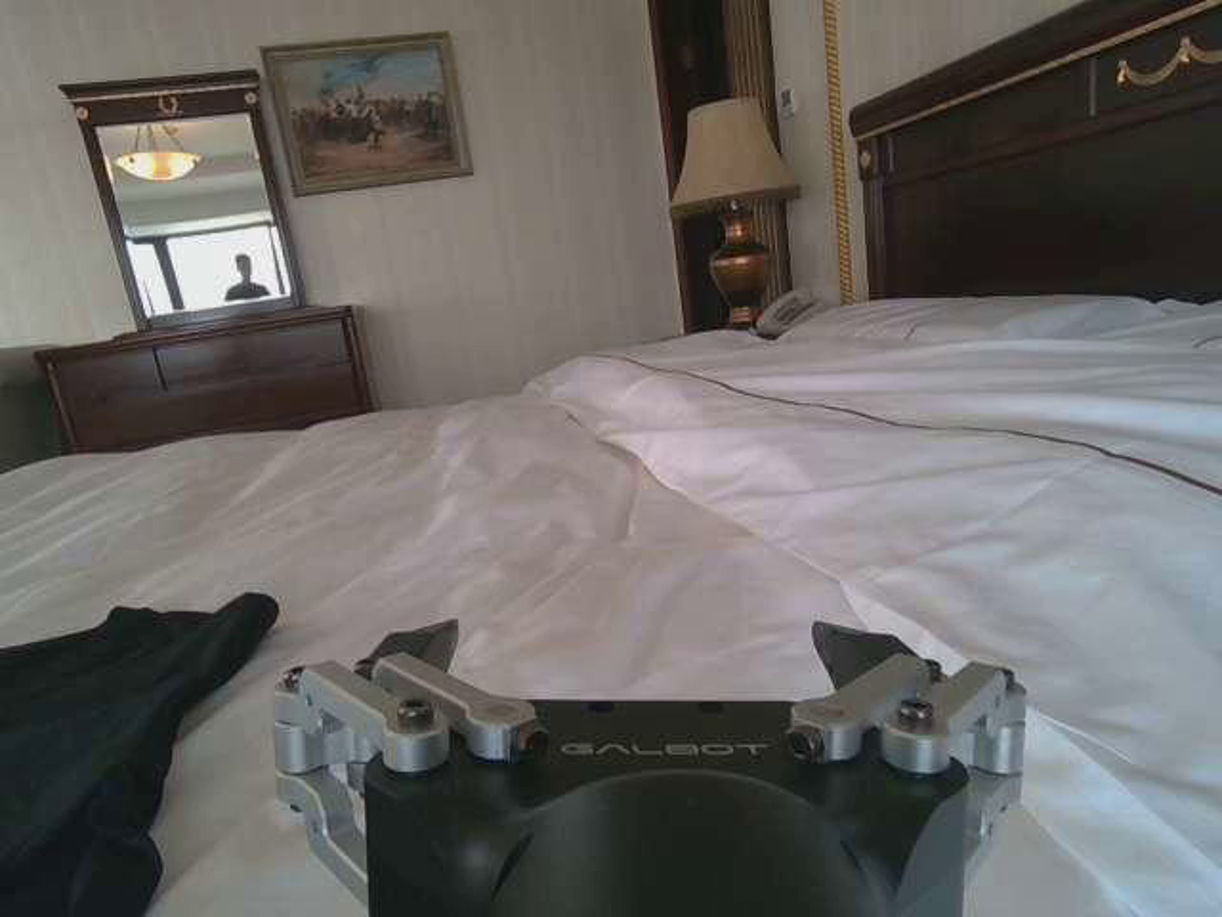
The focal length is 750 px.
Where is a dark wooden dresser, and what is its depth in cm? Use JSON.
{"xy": [281, 371], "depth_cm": 300.1}
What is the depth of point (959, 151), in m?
1.71
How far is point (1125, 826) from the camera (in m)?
0.26
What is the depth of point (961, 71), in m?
1.62
